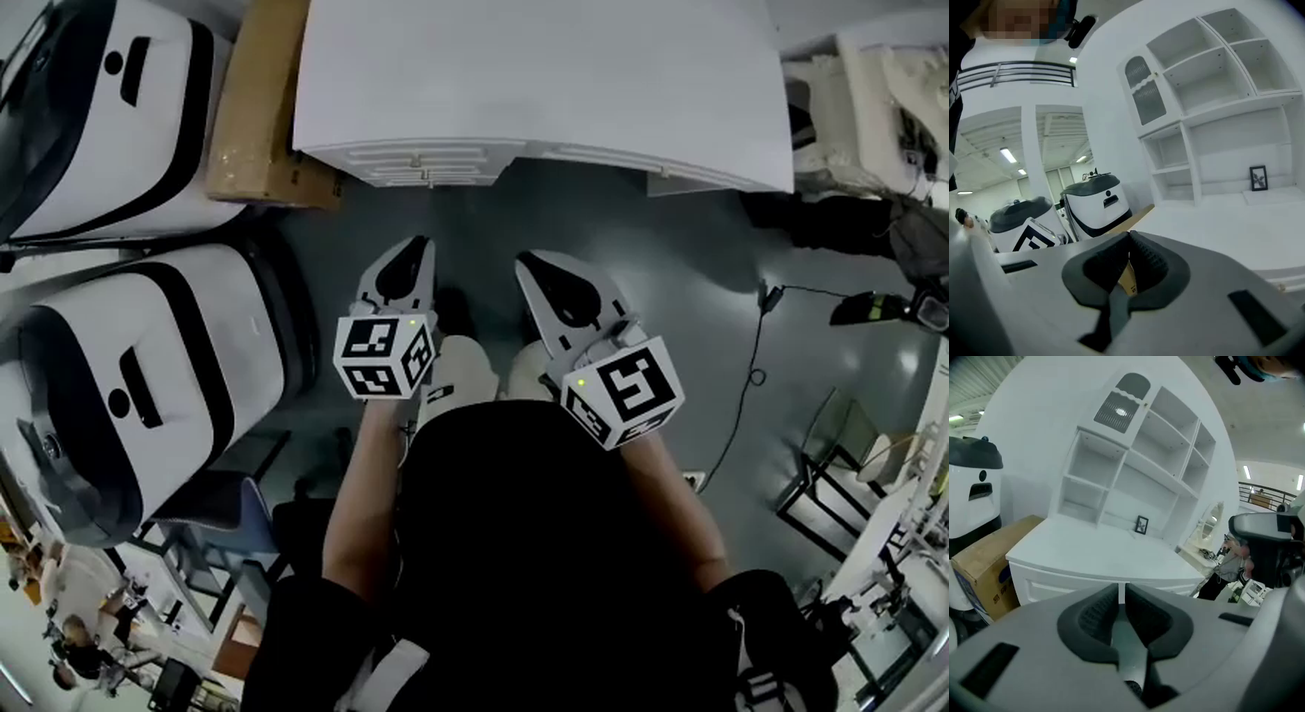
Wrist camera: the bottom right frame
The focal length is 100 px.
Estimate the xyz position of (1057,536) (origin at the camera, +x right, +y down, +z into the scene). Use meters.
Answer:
(-0.300, 0.011, 0.403)

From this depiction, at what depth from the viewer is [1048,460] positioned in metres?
0.573

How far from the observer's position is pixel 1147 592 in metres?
0.083

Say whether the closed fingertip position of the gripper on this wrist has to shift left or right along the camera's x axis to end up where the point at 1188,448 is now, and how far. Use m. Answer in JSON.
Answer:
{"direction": "right", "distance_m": 0.477}

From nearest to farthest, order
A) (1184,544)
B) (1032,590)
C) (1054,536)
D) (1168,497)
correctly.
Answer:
(1032,590), (1054,536), (1168,497), (1184,544)

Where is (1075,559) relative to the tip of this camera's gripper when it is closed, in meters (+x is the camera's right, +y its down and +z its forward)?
(-0.179, 0.035, 0.221)

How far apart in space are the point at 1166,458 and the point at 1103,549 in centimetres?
97.5

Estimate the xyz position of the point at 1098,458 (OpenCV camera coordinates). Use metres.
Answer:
(-0.212, -0.567, 0.673)

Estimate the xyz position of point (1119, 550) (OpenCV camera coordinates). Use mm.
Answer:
(-41, 84, 533)

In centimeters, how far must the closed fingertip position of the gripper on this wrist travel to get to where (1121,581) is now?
27.7

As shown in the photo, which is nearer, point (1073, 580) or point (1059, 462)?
point (1073, 580)

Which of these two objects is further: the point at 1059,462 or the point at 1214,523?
the point at 1214,523

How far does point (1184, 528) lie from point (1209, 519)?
0.951 metres

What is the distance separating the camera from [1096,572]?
320 millimetres

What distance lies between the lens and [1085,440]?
48.2cm

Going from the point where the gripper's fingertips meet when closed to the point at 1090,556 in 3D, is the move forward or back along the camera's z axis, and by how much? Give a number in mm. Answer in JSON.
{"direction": "forward", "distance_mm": 275}

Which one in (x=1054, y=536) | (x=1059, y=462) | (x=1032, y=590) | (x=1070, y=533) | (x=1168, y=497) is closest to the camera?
(x=1032, y=590)

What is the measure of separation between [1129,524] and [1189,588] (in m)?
0.716

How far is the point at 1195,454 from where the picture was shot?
0.675 m

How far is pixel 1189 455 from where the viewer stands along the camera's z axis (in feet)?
2.078

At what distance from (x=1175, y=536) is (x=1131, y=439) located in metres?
0.902

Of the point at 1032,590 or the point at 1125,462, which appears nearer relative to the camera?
the point at 1032,590

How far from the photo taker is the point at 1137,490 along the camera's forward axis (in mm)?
888

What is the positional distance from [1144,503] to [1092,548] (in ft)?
2.300

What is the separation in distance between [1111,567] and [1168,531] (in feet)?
2.946

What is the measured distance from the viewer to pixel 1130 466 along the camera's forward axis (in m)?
0.774

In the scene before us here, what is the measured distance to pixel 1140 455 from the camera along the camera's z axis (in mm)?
539
